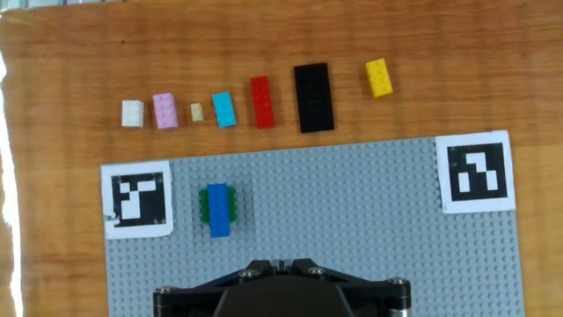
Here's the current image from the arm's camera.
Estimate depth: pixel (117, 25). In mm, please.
391 mm.
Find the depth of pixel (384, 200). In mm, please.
Pixel (384, 200) sits about 369 mm away.
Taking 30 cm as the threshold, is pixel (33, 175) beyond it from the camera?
yes
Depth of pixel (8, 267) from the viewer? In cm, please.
Pixel (8, 267) sits about 39 cm away.
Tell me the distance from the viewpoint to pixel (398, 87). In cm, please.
Roughly 37 cm.
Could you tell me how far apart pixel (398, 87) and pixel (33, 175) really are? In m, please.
Straight line: 0.36 m.
